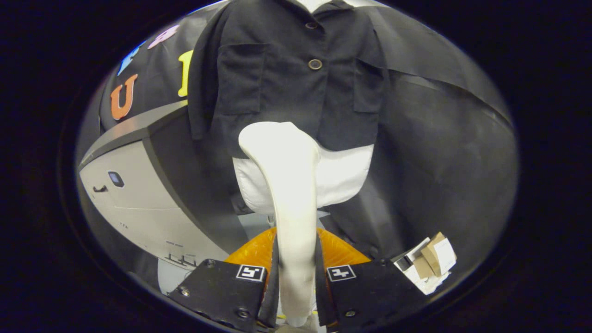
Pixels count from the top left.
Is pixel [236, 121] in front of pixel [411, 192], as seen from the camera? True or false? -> true
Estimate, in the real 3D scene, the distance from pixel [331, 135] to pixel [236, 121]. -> about 170 millimetres
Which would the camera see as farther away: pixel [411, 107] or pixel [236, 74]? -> pixel [411, 107]
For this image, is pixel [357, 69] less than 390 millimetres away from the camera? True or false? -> true
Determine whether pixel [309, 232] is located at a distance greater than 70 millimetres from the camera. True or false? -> true
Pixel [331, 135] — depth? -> about 268 millimetres
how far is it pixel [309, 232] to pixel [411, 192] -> about 600 millimetres
